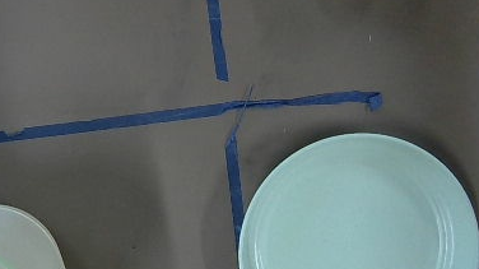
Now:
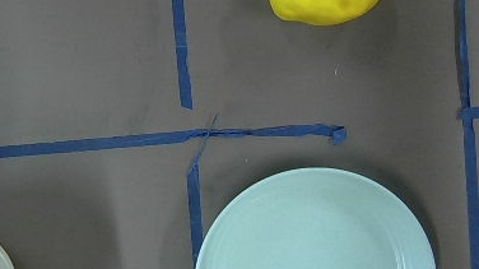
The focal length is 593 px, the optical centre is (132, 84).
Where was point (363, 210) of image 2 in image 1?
[403, 175]
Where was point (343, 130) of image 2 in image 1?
[379, 96]
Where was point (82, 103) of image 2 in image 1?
[117, 80]
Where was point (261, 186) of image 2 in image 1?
[301, 155]
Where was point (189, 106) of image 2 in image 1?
[224, 78]
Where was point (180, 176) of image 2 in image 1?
[218, 149]
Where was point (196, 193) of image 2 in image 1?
[235, 165]
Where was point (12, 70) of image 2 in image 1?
[46, 50]
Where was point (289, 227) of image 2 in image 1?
[330, 195]
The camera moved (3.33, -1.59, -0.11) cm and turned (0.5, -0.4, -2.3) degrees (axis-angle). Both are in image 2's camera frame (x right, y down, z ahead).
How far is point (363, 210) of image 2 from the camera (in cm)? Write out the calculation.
In image 1: (403, 175)
Lens distortion: small
Corrected for the turn = (403, 175) rotated by (-0.5, 0.4, 2.3) degrees = (404, 192)
Parallax in x = 404 - 363 = 41 px
Pixels from centre = 404 - 132 = 272 px
Depth = (focal length * move right - pixels from centre * move ahead) / parallax = (593 * 3.33 - 272 * (-0.11)) / 41 = (1974.69 - (-29.92)) / 41 = 2004.61 / 41 = 48.9 cm
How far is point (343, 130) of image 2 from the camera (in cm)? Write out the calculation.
In image 1: (379, 96)
Lens distortion: small
Corrected for the turn = (379, 96) rotated by (-0.5, 0.4, 2.3) degrees = (383, 111)
Parallax in x = 383 - 343 = 40 px
Pixels from centre = 383 - 132 = 251 px
Depth = (focal length * move right - pixels from centre * move ahead) / parallax = (593 * 3.33 - 251 * (-0.11)) / 40 = (1974.69 - (-27.61)) / 40 = 2002.3 / 40 = 50.1 cm
